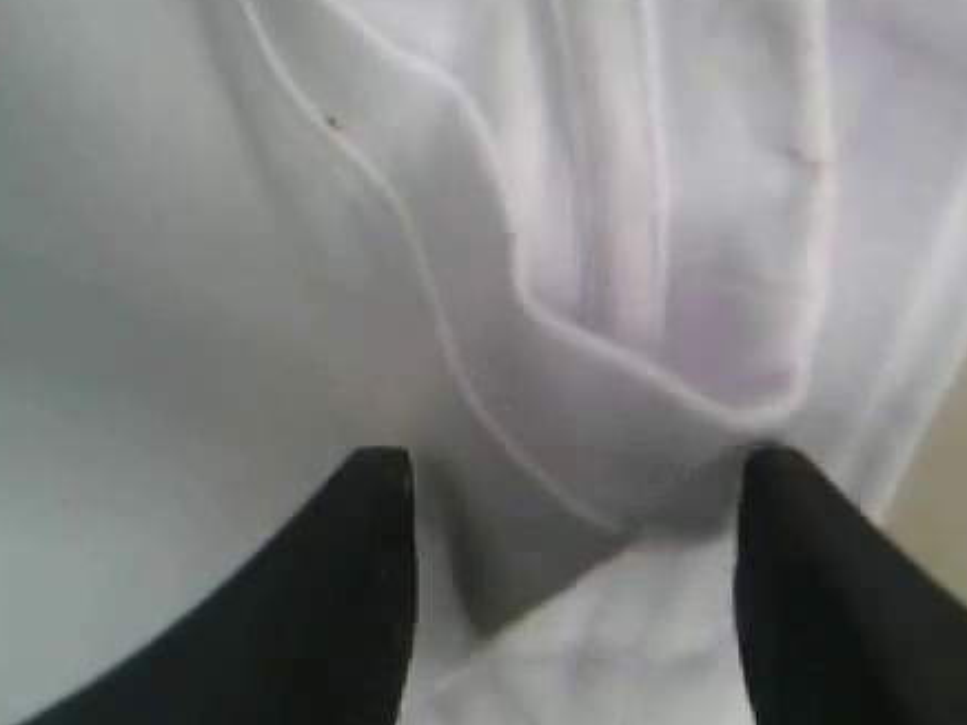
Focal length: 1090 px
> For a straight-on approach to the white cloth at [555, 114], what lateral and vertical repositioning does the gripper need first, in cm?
0.1 cm to the left, then 4.2 cm up.
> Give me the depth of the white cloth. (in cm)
11.9 cm.
